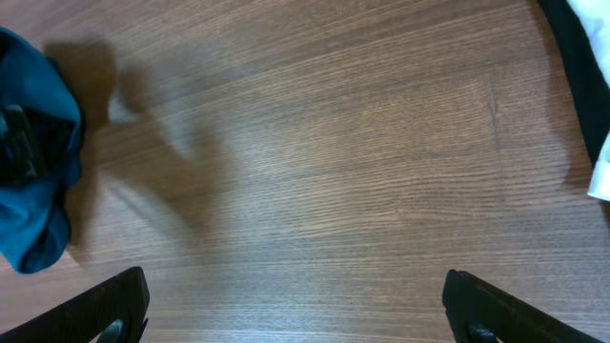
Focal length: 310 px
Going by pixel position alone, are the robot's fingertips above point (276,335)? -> Yes
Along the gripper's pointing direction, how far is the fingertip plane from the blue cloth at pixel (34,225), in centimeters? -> Roughly 18.8 centimeters
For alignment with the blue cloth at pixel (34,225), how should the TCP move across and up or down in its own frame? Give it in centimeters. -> Left by 27.5 centimeters, down by 11.0 centimeters
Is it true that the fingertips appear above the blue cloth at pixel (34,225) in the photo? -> No
